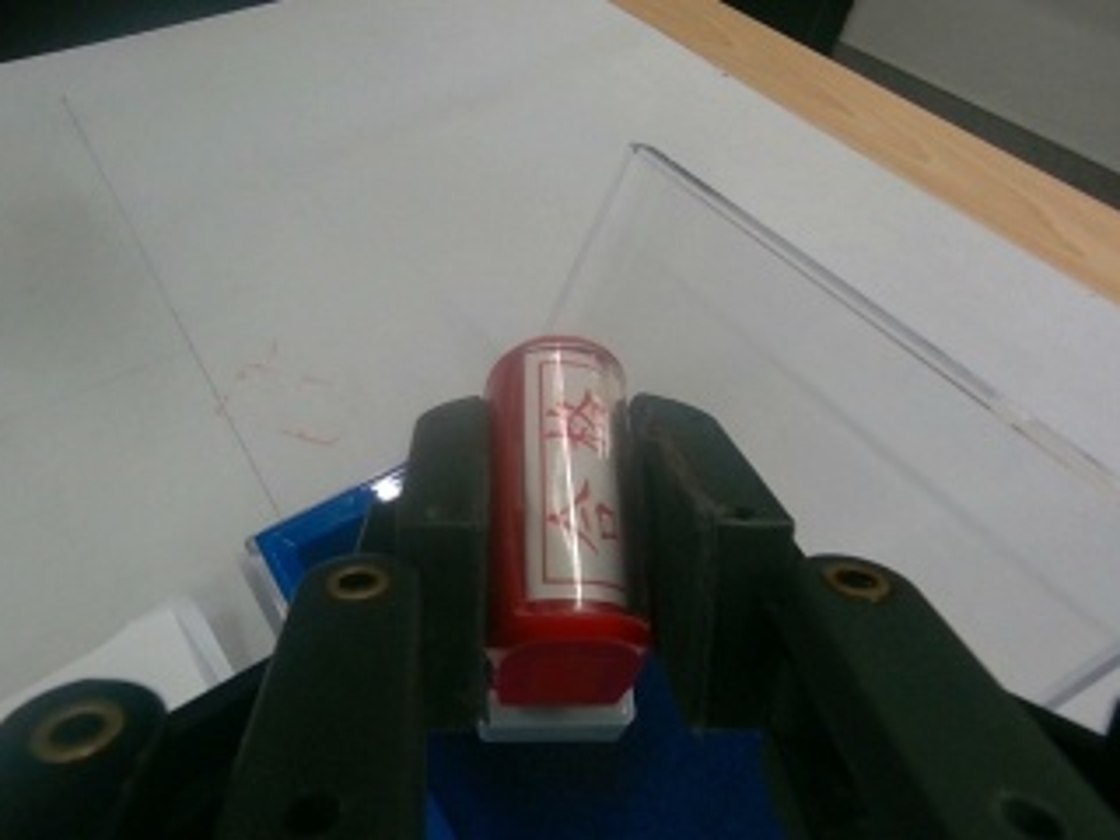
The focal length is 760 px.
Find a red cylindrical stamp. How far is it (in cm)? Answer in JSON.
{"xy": [568, 628], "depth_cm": 8.2}
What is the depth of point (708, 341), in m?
0.187
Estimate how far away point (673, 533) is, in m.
0.083
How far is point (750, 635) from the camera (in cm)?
7.6
